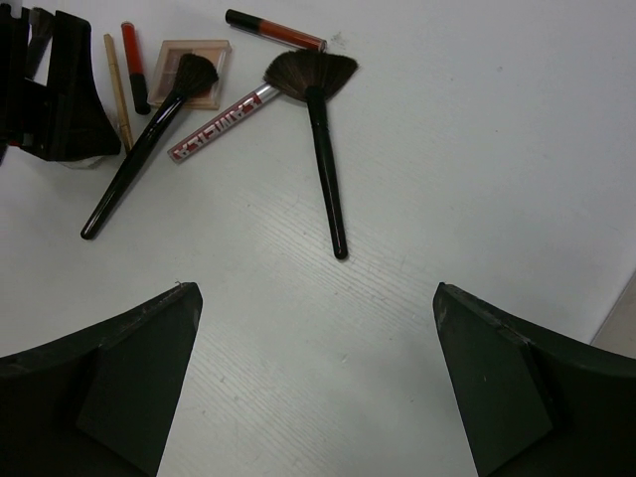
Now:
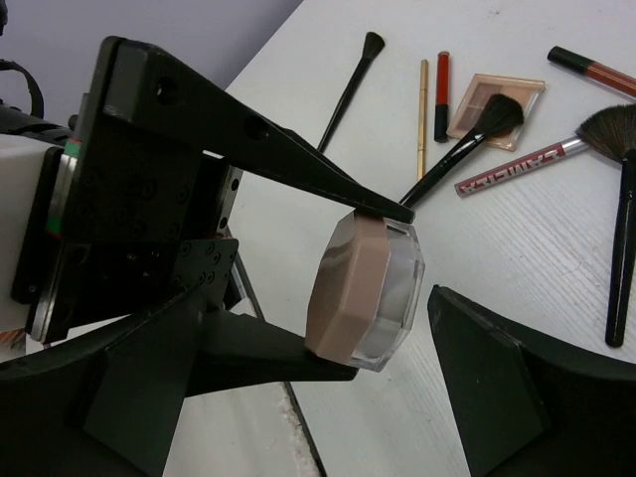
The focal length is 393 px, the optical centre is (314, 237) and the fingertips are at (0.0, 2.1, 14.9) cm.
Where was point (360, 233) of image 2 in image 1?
out of view
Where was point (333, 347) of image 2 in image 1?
out of view
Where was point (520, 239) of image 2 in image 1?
[243, 190]
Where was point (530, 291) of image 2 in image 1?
[264, 235]
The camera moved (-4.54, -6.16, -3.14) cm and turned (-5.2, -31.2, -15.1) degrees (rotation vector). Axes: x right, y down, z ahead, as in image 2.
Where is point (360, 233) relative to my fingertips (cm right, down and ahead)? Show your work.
In image 1: out of view, so can't triangulate
Depth ≈ 15.2 cm
Right of the camera = (x - centre x) · depth / focal length = (360 - 314) · 15.2 / 393 = 1.8 cm
Down from the camera = (y - centre y) · depth / focal length = (233 - 237) · 15.2 / 393 = -0.2 cm
From the fingertips = (right, down, depth) - fingertips = (1.8, -0.2, 15.2) - (0.0, 2.1, 14.9) = (1.8, -2.3, 0.3) cm
Between the fingers? no
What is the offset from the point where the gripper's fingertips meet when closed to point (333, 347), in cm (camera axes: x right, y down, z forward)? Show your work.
In image 1: out of view, so can't triangulate
Depth ≈ 15.5 cm
Right of the camera = (x - centre x) · depth / focal length = (333 - 314) · 15.5 / 393 = 0.7 cm
Down from the camera = (y - centre y) · depth / focal length = (347 - 237) · 15.5 / 393 = 4.3 cm
From the fingertips = (right, down, depth) - fingertips = (0.7, 4.3, 15.5) - (0.0, 2.1, 14.9) = (0.7, 2.2, 0.6) cm
Between the fingers? no
